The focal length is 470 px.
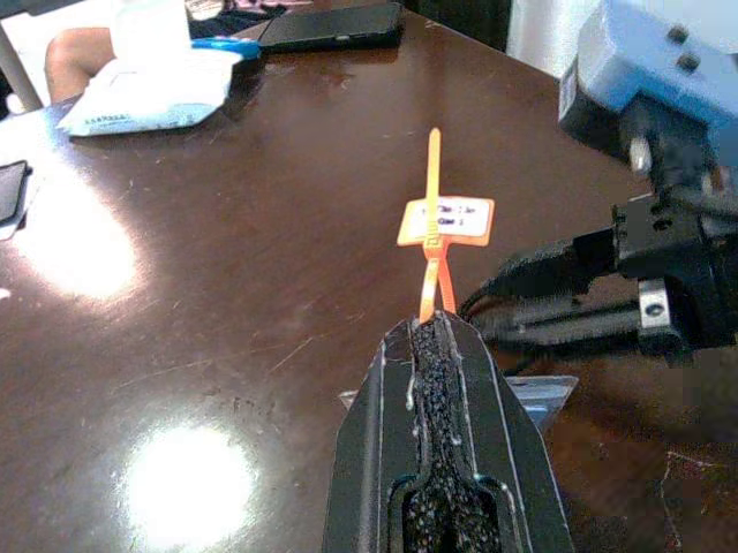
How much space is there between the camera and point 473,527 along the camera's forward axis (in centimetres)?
6.2

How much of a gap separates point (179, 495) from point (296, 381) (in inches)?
3.06

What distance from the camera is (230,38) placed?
0.498m

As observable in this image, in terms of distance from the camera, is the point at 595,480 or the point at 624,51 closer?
the point at 624,51

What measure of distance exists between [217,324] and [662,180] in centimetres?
24.3

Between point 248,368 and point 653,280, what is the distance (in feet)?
0.670

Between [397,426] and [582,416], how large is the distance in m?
0.189

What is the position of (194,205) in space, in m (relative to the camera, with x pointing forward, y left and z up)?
(0.369, 0.141, 0.056)

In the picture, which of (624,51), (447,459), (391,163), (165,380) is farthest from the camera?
(391,163)

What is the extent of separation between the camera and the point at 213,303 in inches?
11.84

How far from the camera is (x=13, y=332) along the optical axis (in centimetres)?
30.3

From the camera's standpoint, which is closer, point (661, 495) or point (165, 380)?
point (661, 495)

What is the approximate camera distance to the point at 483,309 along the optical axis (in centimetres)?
27.2

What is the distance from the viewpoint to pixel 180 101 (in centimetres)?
42.1

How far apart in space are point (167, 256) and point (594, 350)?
28.0 centimetres

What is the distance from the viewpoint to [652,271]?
16.3cm

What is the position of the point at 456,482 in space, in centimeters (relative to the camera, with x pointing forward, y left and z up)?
(6.5, -1.1, -2.9)

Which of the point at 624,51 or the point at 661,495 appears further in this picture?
the point at 661,495

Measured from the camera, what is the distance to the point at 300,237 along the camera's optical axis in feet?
1.084

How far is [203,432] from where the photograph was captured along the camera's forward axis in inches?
9.67

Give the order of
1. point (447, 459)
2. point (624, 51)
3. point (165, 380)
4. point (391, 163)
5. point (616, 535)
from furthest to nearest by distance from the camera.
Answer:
1. point (391, 163)
2. point (165, 380)
3. point (616, 535)
4. point (624, 51)
5. point (447, 459)

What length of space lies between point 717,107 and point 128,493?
0.939 feet

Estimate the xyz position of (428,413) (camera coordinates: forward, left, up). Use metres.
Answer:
(0.075, -0.009, -0.022)
